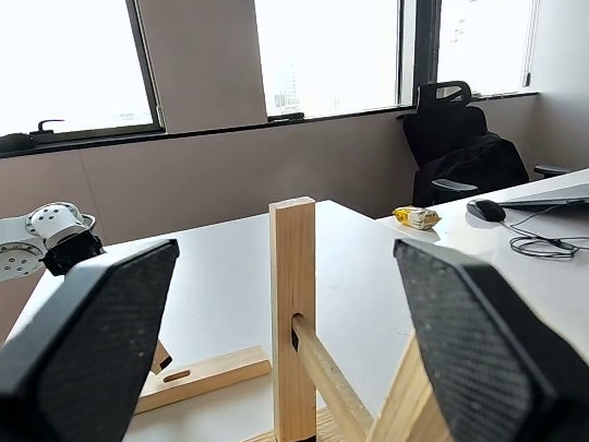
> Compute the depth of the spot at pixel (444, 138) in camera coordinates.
About 175.2 cm
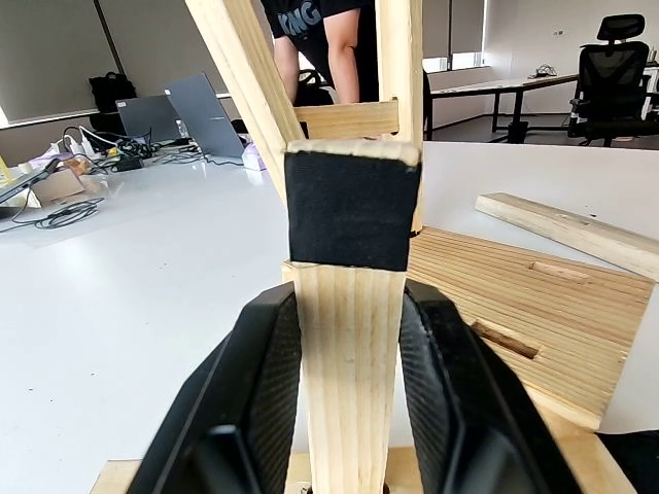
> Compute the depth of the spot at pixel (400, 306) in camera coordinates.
About 8.1 cm
